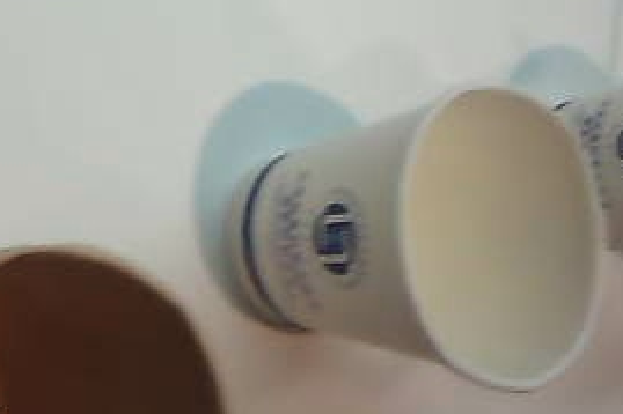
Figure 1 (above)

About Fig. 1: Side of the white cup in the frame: right.
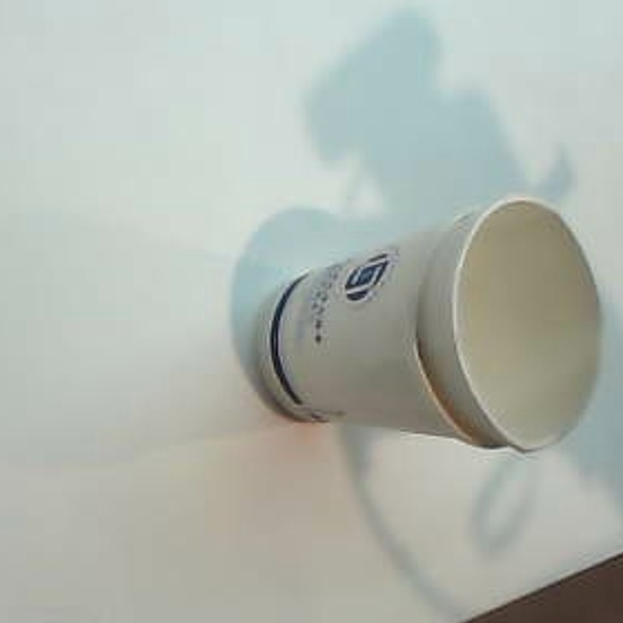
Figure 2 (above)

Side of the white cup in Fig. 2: right.
